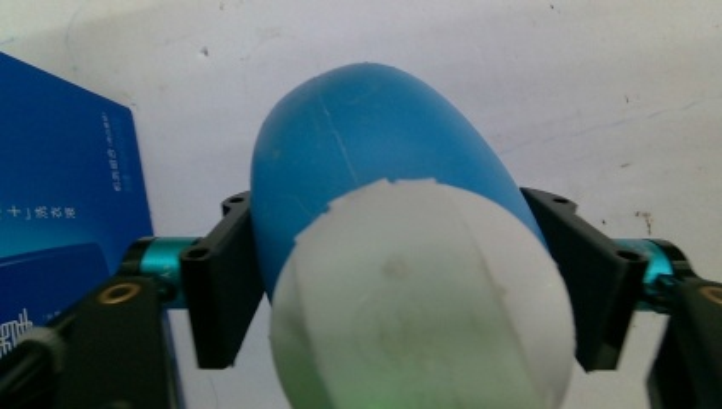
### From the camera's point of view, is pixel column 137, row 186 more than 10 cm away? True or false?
True

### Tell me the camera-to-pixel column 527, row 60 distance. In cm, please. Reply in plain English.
22.4 cm.

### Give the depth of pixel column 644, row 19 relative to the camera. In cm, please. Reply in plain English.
Around 21.9 cm.

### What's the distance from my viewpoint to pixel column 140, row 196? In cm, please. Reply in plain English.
23.6 cm.

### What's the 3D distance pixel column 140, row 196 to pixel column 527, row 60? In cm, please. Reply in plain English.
Around 25.7 cm, point to point.

